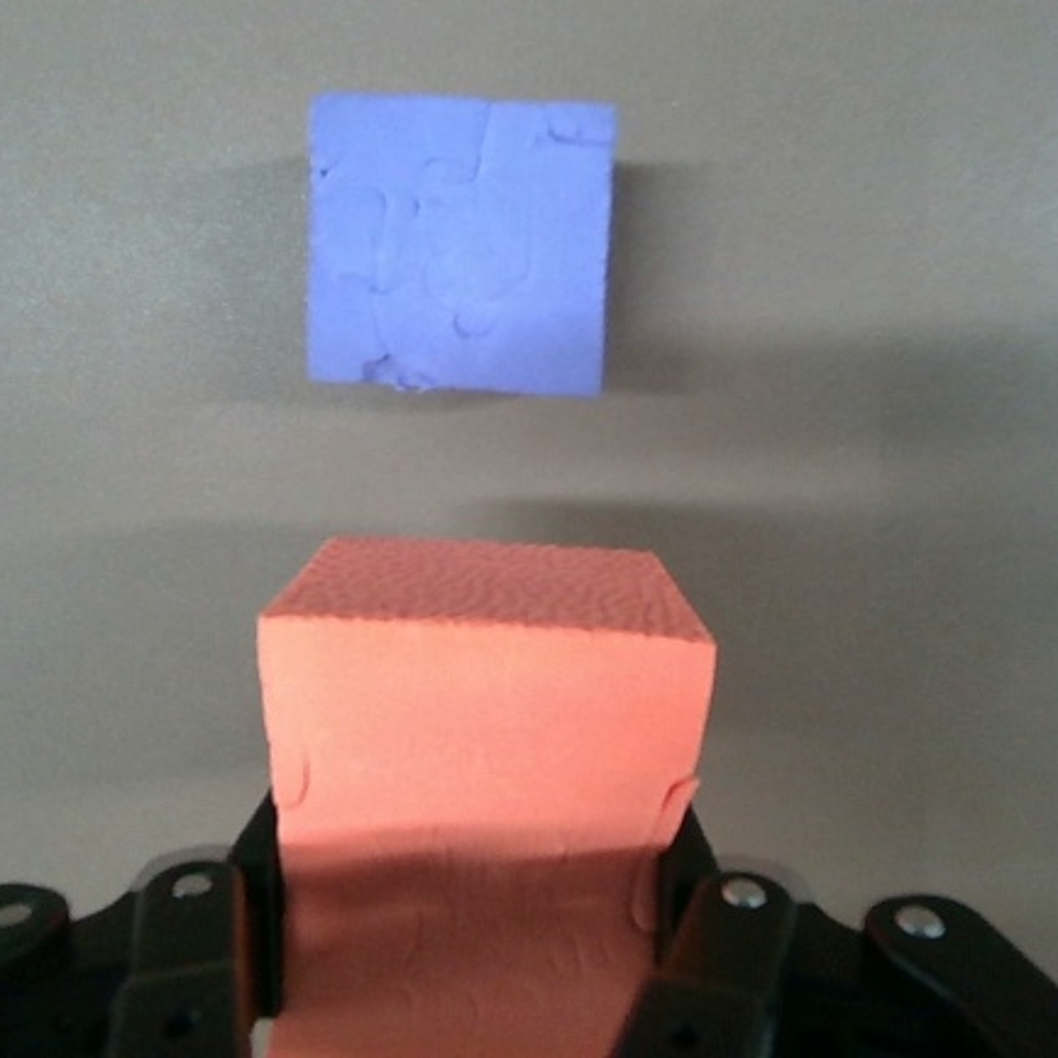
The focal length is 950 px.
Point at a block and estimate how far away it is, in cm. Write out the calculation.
Position in the image: (463, 208)
Opposite edges: (311, 239), (607, 249)
Apparent size = √((607 − 311)² + (249 − 239)²) = 296 px
Actual size ≈ 6.0 cm
Depth = focal length × actual size / apparent size = 950 × 6.0 / 296 = 19.3 cm
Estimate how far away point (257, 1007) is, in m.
0.12
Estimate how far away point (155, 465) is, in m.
0.26
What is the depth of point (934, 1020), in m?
0.09
